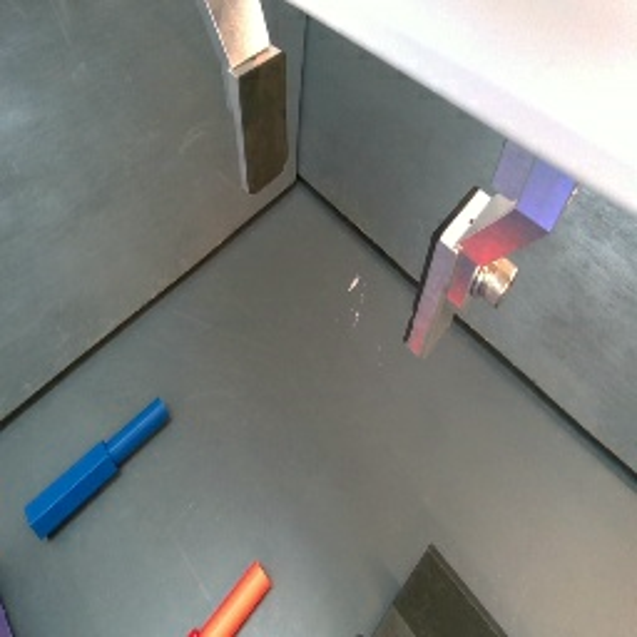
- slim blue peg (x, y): (103, 469)
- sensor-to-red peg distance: 0.234 m
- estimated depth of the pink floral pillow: Not visible
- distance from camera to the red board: Red board not found
